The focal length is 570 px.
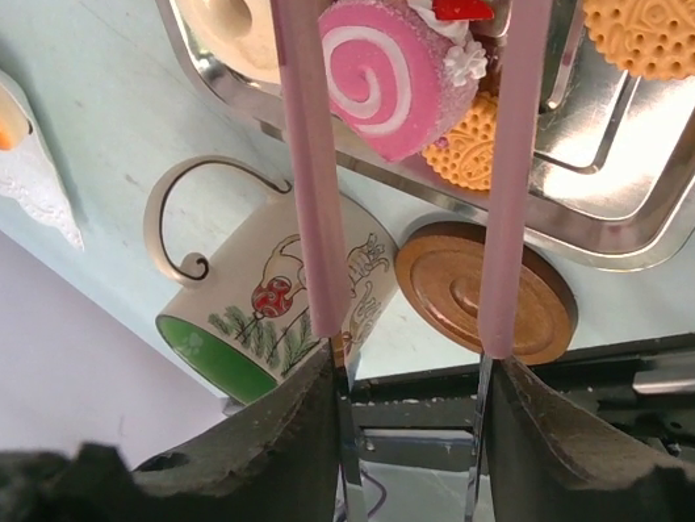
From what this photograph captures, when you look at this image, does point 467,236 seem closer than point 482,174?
No

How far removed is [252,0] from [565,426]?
0.626 ft

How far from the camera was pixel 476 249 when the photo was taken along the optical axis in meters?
0.284

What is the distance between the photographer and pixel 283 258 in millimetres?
307

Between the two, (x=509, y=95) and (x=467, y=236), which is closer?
(x=509, y=95)

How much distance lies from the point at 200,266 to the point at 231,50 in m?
0.112

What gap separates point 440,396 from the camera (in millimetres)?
472

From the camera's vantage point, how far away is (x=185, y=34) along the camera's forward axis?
29.3 centimetres

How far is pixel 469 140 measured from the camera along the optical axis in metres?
0.230

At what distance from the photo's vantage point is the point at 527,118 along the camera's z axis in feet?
0.350

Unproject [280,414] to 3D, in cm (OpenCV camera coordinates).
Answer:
(-1.1, 2.6, 9.5)

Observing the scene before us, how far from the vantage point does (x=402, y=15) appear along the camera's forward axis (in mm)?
182

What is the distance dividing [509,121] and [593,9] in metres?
0.086

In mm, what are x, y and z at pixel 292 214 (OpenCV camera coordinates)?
(-30, -26, 325)

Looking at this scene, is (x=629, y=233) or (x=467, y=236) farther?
(x=467, y=236)

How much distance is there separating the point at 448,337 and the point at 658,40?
0.236 m

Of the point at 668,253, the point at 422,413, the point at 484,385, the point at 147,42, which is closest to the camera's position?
the point at 484,385

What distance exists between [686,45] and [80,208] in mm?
581

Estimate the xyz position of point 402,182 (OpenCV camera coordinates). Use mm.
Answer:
(28, -38, 277)

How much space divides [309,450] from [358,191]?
0.773 feet

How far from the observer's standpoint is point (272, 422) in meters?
0.093

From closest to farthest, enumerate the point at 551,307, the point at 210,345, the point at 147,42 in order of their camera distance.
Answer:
the point at 551,307, the point at 147,42, the point at 210,345

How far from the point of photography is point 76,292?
986mm
